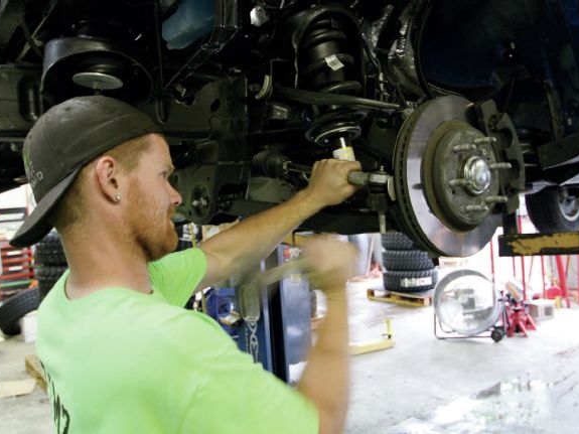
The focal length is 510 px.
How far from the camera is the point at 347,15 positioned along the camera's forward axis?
4.54 feet

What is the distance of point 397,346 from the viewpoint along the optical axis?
15.8ft

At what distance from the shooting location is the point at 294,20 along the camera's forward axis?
1394 mm

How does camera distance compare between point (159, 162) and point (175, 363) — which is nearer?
point (175, 363)

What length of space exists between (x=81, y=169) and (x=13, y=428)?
129 inches

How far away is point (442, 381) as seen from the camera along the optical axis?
3.88 m

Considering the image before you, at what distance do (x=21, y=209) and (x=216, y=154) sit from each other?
885 centimetres

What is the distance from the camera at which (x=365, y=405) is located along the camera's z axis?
11.5ft

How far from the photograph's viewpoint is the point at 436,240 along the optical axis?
1354mm

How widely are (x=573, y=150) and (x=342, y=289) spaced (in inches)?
43.7

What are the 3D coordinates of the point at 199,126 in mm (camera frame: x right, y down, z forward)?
(-293, -297, 1663)

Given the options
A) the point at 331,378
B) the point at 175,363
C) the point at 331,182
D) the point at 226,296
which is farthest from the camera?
the point at 226,296

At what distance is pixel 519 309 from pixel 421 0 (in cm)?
430

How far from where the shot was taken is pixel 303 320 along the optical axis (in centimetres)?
400

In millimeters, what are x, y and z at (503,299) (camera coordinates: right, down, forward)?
(2090, 805, 5030)

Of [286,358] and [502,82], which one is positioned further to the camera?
[286,358]

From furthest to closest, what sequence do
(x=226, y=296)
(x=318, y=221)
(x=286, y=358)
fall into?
(x=226, y=296), (x=286, y=358), (x=318, y=221)

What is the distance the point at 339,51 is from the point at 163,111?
587mm

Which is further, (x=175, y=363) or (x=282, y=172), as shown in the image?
(x=282, y=172)

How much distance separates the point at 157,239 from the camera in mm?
961

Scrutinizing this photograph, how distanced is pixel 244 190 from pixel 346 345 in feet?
3.03

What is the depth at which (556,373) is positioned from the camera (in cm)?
394

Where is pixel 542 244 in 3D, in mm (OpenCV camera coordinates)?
(1017, 109, 2081)
